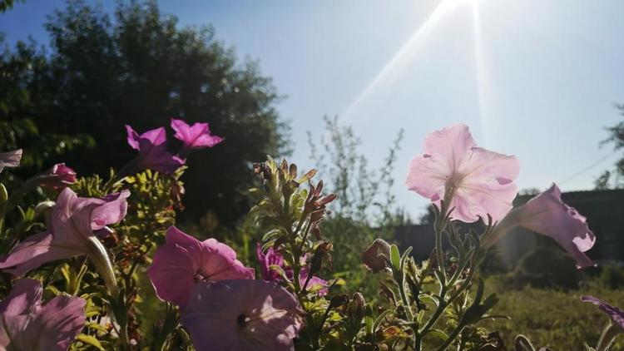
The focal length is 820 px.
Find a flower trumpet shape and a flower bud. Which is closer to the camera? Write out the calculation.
Flower trumpet shape: pixel (463, 175), depth ≈ 50.5 cm
Flower bud: pixel (58, 176), depth ≈ 56.0 cm
Depths: 50.5 < 56.0
Closer to the camera: flower trumpet shape
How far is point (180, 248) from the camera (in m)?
0.44
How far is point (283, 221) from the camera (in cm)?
47.6
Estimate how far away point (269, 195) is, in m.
0.48
